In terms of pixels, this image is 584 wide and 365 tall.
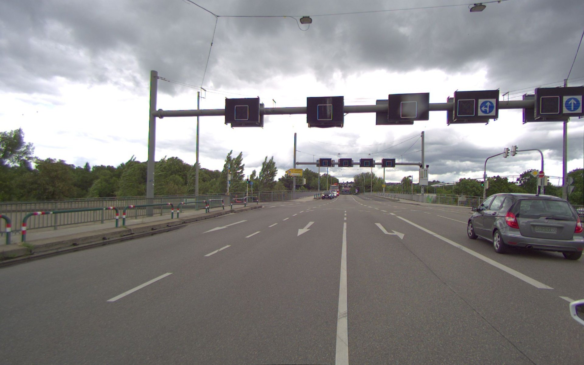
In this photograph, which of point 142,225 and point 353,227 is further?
point 353,227

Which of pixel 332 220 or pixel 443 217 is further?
pixel 443 217

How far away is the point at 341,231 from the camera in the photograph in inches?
439

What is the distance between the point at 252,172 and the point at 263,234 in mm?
47235

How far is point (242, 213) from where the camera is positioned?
1906cm

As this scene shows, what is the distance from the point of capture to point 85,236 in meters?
8.63

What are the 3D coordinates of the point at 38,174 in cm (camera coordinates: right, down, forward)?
(-4062, -156, 4750)

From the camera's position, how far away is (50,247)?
24.9 ft

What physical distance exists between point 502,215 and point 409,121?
314 inches

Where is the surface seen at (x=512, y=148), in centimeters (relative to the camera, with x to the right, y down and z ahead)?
(2297, -367, 3157)

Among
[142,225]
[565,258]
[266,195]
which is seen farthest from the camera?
[266,195]

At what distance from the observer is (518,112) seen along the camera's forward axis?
46.1 ft

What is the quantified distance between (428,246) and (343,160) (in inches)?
1518

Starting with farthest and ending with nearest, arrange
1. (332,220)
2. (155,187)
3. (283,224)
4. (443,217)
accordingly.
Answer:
(155,187) > (443,217) > (332,220) > (283,224)

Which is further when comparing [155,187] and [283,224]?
[155,187]

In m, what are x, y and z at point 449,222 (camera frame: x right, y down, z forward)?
(7.89, 1.86, 15.25)

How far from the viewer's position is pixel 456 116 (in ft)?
44.8

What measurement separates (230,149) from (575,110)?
147 feet

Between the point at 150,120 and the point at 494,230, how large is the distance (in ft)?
54.1

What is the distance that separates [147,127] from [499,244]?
54.6 feet

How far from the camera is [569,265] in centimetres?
664

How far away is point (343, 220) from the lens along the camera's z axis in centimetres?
1506

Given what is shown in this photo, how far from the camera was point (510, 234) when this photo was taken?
7241 mm
